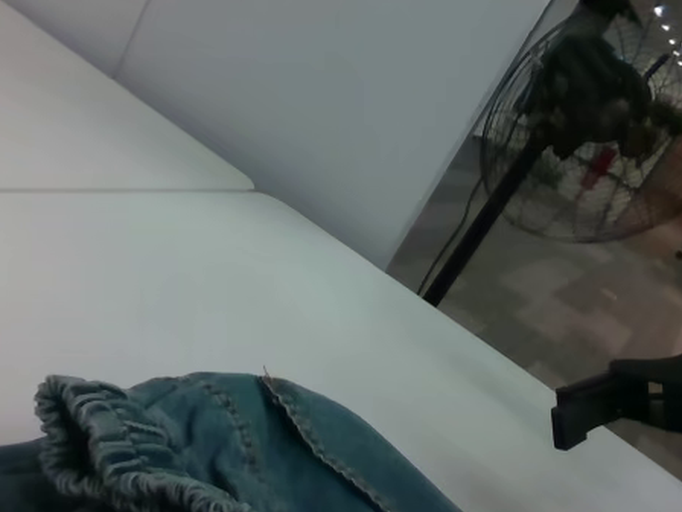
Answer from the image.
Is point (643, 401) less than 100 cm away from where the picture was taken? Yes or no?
Yes.
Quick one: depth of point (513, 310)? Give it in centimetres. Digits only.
352.2
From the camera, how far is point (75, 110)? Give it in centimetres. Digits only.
83.3
